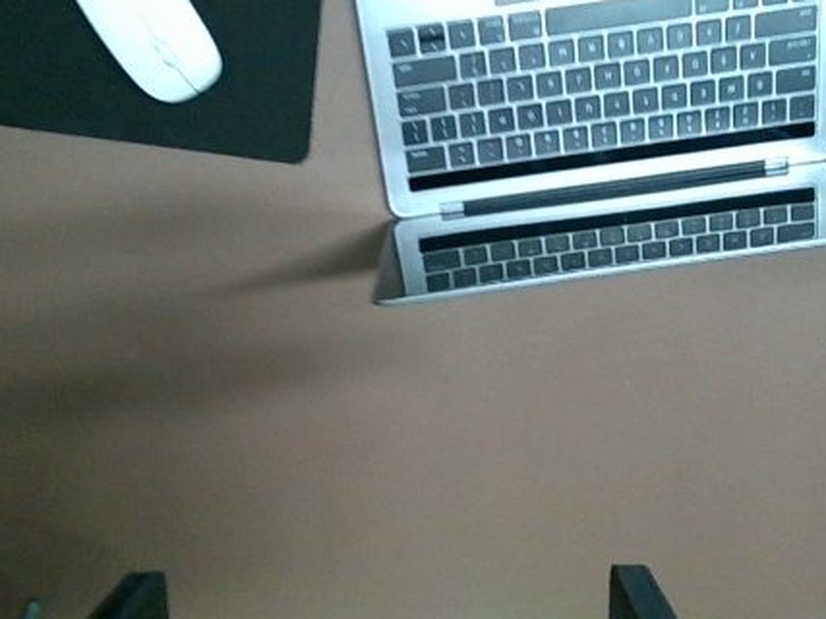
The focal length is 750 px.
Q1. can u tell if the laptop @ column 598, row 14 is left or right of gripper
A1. right

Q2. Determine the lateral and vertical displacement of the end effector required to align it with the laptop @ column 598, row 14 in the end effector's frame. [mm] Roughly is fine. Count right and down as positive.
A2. 109, -214

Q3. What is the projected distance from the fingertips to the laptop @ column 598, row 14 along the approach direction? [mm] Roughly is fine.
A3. 321

